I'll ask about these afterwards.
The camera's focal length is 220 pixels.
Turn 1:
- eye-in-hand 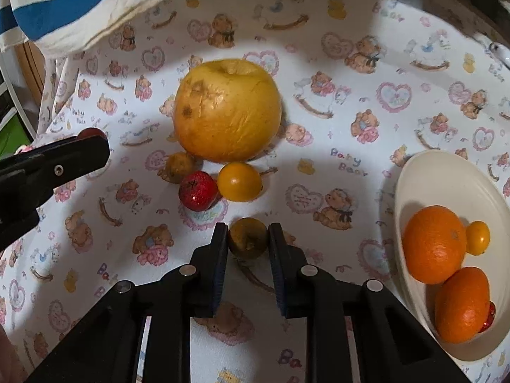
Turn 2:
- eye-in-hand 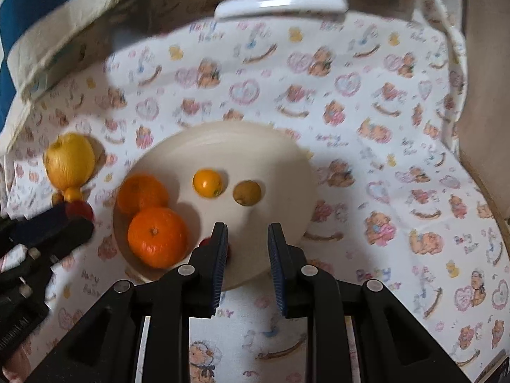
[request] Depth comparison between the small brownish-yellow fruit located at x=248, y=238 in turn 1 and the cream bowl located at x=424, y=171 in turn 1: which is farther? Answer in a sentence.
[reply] The cream bowl is farther.
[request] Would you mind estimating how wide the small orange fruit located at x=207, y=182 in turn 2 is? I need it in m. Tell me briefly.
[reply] About 0.028m, judging by the image.
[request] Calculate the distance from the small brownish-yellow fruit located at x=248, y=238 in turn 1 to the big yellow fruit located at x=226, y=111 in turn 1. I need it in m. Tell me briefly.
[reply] Estimated: 0.079m.
